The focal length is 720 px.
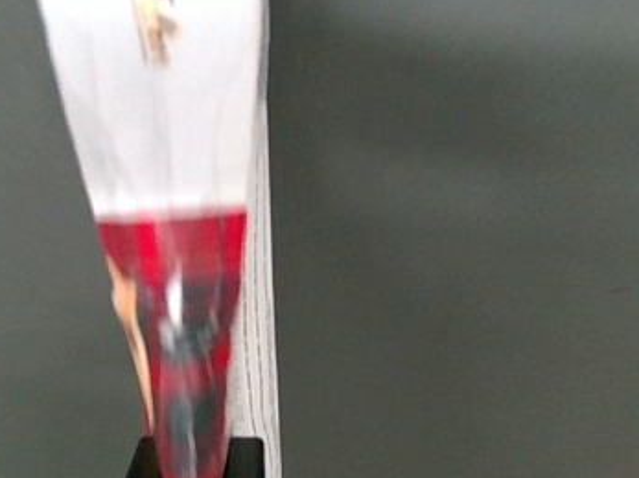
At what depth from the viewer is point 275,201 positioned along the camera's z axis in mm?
227

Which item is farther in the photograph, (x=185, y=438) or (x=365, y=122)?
(x=365, y=122)

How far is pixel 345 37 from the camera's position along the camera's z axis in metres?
0.21

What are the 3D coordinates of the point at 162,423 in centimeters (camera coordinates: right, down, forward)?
(-2.8, 3.3, 12.6)

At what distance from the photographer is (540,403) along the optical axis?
271 millimetres

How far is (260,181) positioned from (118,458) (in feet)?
0.43

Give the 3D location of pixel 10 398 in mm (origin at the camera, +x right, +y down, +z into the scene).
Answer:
(-117, 60, 258)

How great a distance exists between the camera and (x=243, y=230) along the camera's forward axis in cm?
13.7

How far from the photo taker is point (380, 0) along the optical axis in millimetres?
202

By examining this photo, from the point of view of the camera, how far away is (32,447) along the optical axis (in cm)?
27.0

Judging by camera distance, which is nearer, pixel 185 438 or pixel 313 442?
pixel 185 438

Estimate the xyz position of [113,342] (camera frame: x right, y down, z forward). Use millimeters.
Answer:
(-74, 37, 249)

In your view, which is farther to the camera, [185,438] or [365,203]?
[365,203]

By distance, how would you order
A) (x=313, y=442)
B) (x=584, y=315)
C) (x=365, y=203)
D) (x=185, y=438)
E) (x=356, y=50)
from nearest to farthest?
(x=185, y=438)
(x=356, y=50)
(x=365, y=203)
(x=584, y=315)
(x=313, y=442)

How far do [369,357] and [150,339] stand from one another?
0.14 meters

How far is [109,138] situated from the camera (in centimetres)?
12.7

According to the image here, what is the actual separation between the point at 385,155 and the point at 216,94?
9.9 cm

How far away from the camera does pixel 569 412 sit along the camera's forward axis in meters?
0.27

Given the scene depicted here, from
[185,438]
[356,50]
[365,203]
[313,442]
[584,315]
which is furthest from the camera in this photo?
[313,442]

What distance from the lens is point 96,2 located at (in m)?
0.13

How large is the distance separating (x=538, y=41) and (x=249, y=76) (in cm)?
10.9

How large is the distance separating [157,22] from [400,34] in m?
0.10

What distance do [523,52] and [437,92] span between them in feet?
0.09
